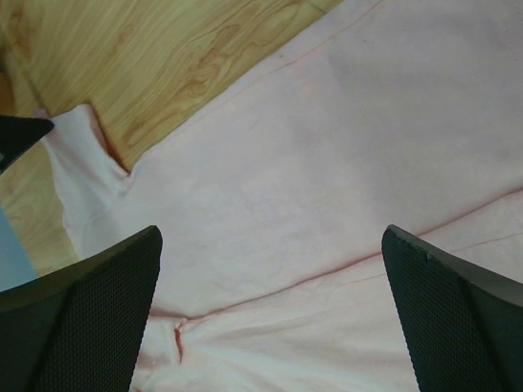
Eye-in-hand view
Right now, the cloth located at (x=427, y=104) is 4.9 in from the gripper tips.
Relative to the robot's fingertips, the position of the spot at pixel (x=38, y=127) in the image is higher.
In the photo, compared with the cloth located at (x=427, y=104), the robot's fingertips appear lower.
